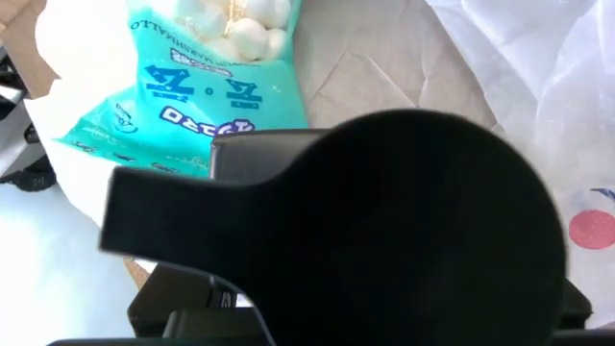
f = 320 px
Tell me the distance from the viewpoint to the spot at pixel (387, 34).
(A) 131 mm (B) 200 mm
(B) 200 mm
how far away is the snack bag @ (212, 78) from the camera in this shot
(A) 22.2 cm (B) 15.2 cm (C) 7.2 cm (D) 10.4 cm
(B) 15.2 cm
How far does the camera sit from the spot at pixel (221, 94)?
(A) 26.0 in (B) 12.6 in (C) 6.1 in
(C) 6.1 in
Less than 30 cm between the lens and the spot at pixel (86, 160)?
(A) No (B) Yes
(B) Yes
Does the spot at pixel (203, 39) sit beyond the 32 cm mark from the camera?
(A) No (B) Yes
(A) No
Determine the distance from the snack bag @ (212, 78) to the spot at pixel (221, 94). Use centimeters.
0.9 cm
